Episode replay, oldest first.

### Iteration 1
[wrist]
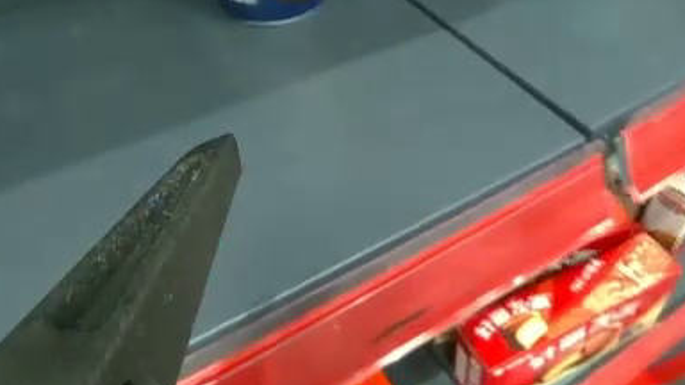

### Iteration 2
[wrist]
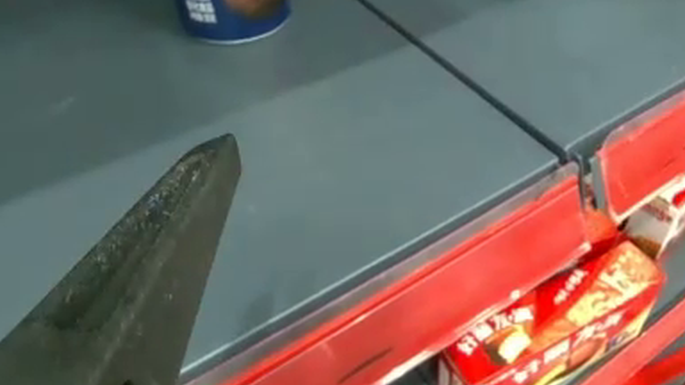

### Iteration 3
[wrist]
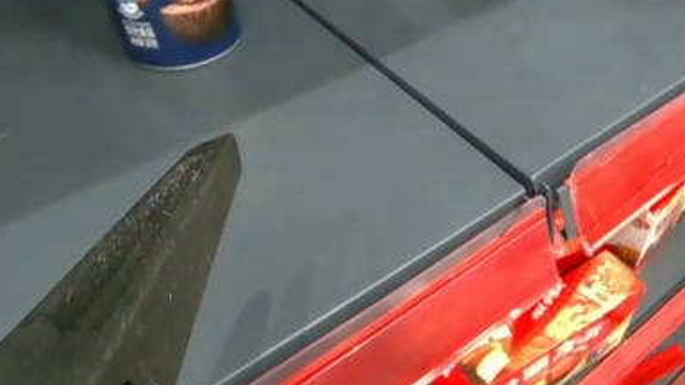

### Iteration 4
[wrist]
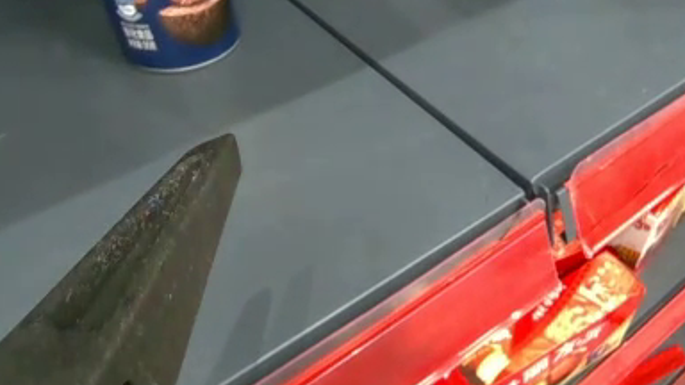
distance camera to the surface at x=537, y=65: 29.2 cm.
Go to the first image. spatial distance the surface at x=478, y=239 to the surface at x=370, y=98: 9.0 cm.
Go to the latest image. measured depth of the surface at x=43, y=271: 23.3 cm.
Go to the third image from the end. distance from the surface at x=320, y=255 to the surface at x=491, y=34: 16.7 cm.
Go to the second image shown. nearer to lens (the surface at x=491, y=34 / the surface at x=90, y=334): The surface at x=90, y=334.
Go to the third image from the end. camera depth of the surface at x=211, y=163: 11.6 cm.
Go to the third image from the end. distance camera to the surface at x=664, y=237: 66.2 cm.
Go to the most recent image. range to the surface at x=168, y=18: 28.6 cm.
